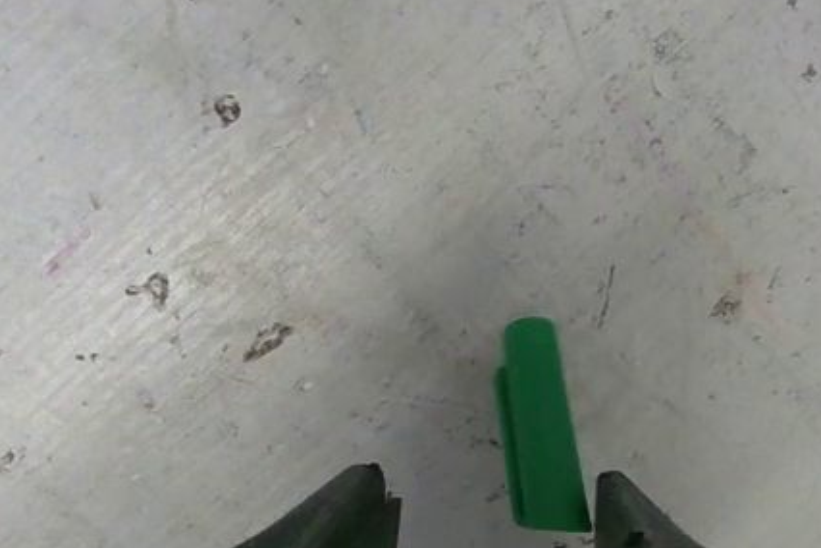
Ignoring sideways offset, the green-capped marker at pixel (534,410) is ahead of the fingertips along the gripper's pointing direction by 0.023 metres.
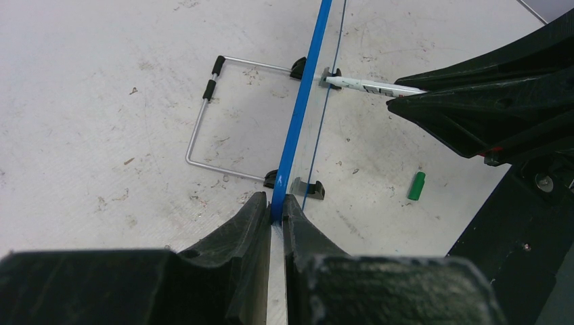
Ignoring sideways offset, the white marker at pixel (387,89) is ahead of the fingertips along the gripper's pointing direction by 0.120 metres.
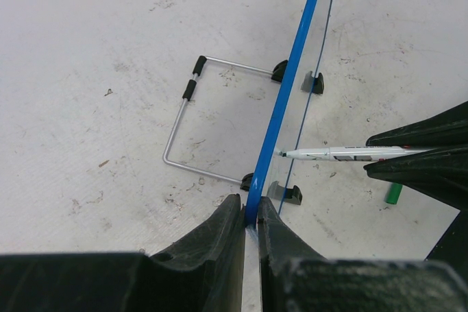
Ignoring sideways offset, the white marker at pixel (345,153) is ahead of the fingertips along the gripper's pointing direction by 0.052 metres.
